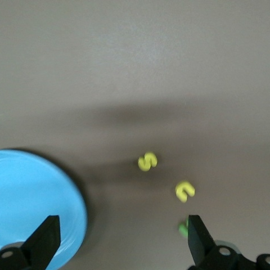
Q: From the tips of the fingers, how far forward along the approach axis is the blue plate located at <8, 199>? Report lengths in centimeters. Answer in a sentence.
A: The approach depth from the fingertips to the blue plate located at <8, 199> is about 14.5 centimeters.
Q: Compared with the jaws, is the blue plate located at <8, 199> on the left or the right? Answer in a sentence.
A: Relative to the end effector, the blue plate located at <8, 199> falls on the left.
